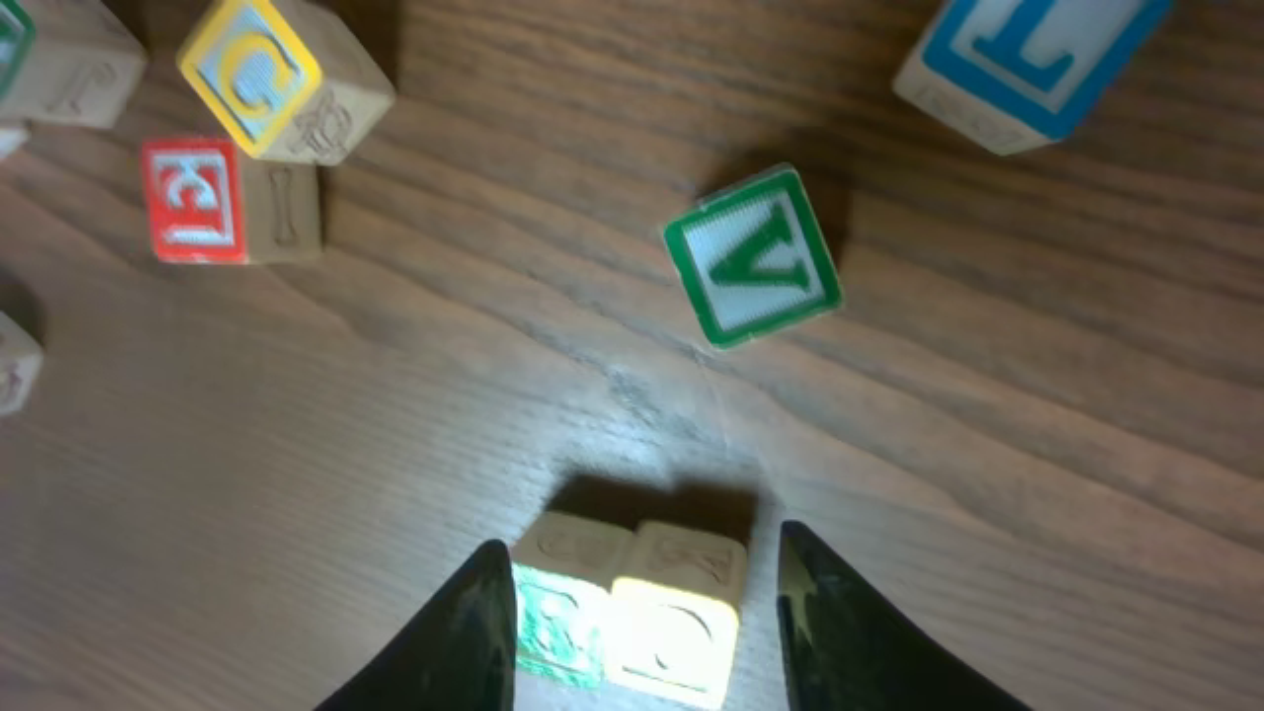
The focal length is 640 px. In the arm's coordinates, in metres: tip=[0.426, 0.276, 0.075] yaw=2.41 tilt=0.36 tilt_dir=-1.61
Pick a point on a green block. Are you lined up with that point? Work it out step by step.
Green block: at (747, 249)
Where the gripper would land: (697, 439)
Error right in the image ≈ 0.013 m
Error up in the image ≈ 0.050 m
Image right, in the arm's axes = (cos(yaw), sin(yaw)) = (cos(2.41), sin(2.41)) = (-0.744, 0.668)
Image up, in the arm's axes = (-sin(yaw), cos(yaw)) = (-0.668, -0.744)
Move = error right * image right + error up * image up = 0.013 * (-0.744, 0.668) + 0.050 * (-0.668, -0.744) = (-0.043, -0.029) m
Target = tip + move = (0.426, 0.276) + (-0.043, -0.029) = (0.383, 0.247) m
Distance to move = sqrt((-0.043)^2 + (-0.029)^2) = 0.052 m
Lined up (within 0.02 m)? 0.052 >= 0.02, so no
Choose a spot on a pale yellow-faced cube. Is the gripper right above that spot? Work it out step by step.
Pale yellow-faced cube: at (682, 579)
Where the gripper would land: (697, 439)
Error right in the image ≈ 0.001 m
Error up in the image ≈ -0.029 m
Image right, in the arm's axes = (cos(yaw), sin(yaw)) = (cos(2.41), sin(2.41)) = (-0.744, 0.668)
Image up, in the arm's axes = (-sin(yaw), cos(yaw)) = (-0.668, -0.744)
Move = error right * image right + error up * image up = 0.001 * (-0.744, 0.668) + (-0.029) * (-0.668, -0.744) = (0.019, 0.022) m
Target = tip + move = (0.426, 0.276) + (0.019, 0.022) = (0.445, 0.298) m
Distance to move = sqrt(0.019^2 + 0.022^2) = 0.029 m
Lined up (within 0.02 m)? 0.029 >= 0.02, so no
